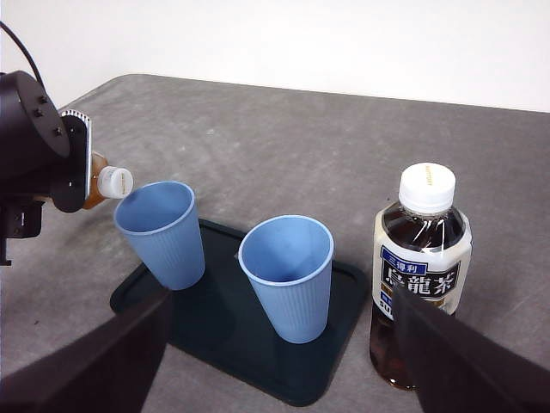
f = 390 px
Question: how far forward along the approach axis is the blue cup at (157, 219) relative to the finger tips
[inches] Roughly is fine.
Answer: Something like 12 in.

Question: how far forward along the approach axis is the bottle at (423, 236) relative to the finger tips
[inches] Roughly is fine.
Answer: Something like 4 in.

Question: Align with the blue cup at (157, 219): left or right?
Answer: Left!

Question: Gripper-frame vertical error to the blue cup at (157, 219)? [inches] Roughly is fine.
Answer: Move the gripper 4 in down.

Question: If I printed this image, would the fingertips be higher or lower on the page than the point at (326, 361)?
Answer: In the image, the fingertips appear higher than the point at (326, 361).

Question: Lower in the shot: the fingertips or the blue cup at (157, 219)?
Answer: In the shot, the fingertips appear lower than the blue cup at (157, 219).

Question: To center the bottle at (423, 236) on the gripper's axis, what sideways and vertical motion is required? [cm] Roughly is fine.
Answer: It's 9 cm to the right and 3 cm down in the gripper's frame.

